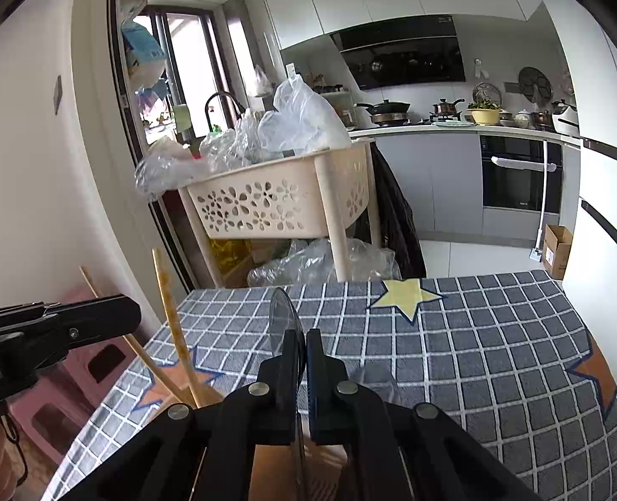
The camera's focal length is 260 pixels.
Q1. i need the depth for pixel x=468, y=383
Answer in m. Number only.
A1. 0.222

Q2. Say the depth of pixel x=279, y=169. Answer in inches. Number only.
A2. 16.1

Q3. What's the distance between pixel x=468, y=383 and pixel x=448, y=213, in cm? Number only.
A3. 153.4

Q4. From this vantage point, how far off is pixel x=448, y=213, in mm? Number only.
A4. 1512

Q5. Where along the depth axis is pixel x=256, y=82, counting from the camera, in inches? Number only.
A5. 64.9

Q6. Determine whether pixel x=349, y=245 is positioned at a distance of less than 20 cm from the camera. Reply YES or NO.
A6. NO

